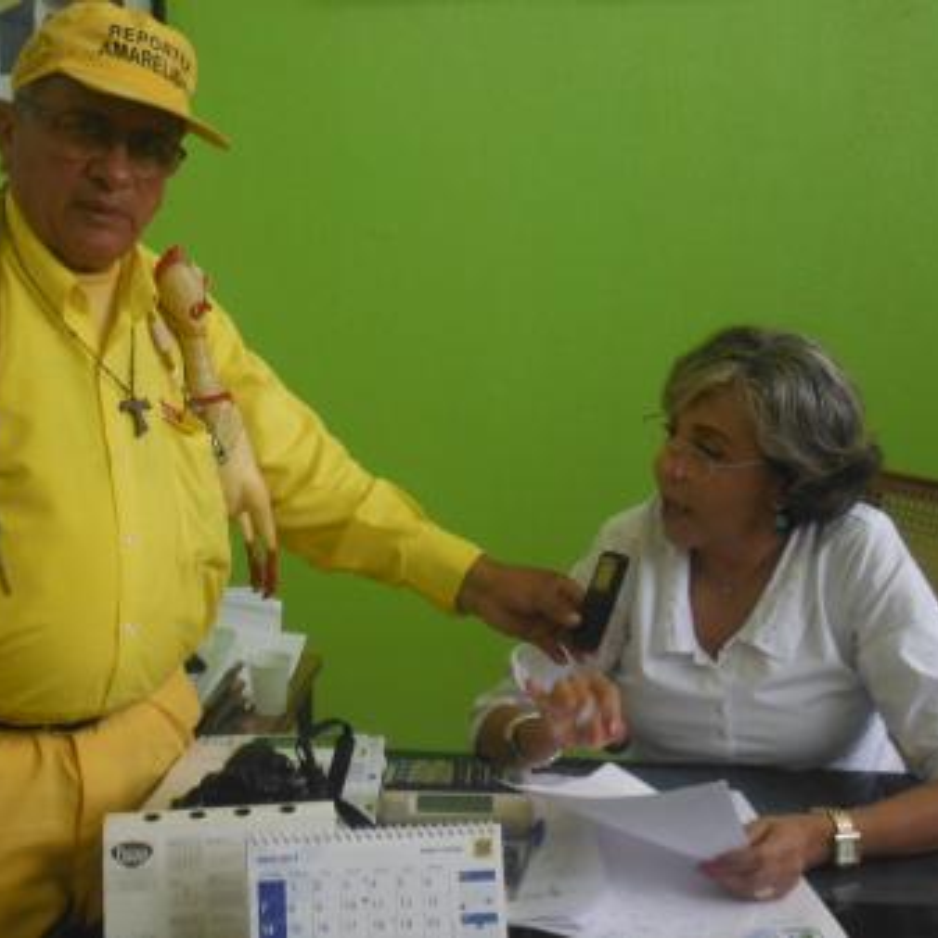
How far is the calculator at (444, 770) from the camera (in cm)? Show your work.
Endpoints: (384, 770), (503, 776)
Actual size ≈ 13.4 cm
Size in the image = sqrt((503 - 384)^2 + (776 - 770)^2) = 119 px
Focal length ≈ 1280 px
Distance from the camera = focal length * actual size / size in the image = 1280 * 13.4 / 119 = 144.1 cm
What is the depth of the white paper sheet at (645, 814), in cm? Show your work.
Endpoints: (514, 785), (747, 814)
Actual size ≈ 22.1 cm
Size in the image = sqrt((747 - 514)^2 + (814 - 785)^2) = 235 px
Distance from the camera = focal length * actual size / size in the image = 1280 * 22.1 / 235 = 120.4 cm
